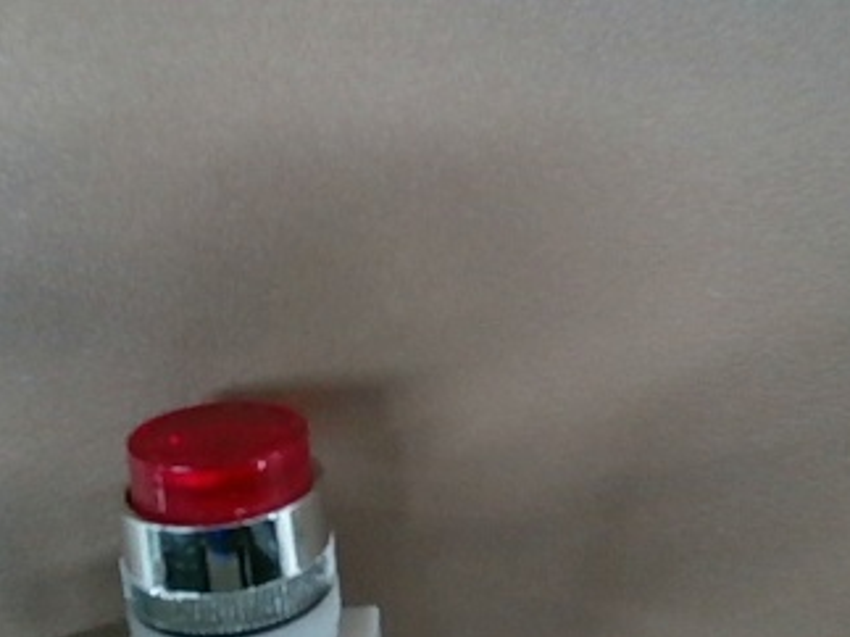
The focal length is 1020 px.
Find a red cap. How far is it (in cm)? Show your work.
Pixel: (217, 464)
Edge pixels: (129, 473), (309, 453)
Apparent size = √((309 − 129)² + (473 − 453)²) = 181 px
Real size ≈ 2.2 cm
Depth = focal length × real size / apparent size = 1020 × 2.2 / 181 = 12.4 cm
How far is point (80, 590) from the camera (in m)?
0.151
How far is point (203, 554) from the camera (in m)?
0.120
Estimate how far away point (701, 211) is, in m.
0.130
